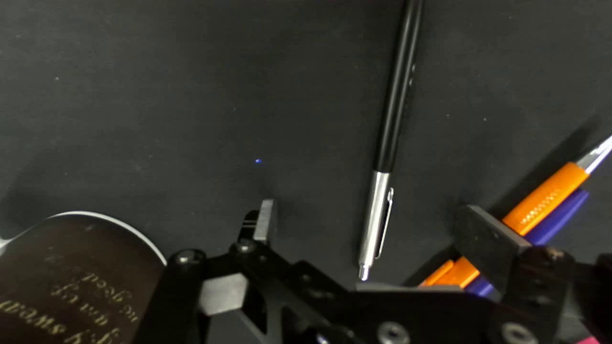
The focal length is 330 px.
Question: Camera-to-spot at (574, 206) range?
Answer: Approx. 140 mm

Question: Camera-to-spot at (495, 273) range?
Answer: Approx. 125 mm

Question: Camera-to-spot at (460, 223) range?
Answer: Approx. 150 mm

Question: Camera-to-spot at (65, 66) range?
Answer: Approx. 142 mm

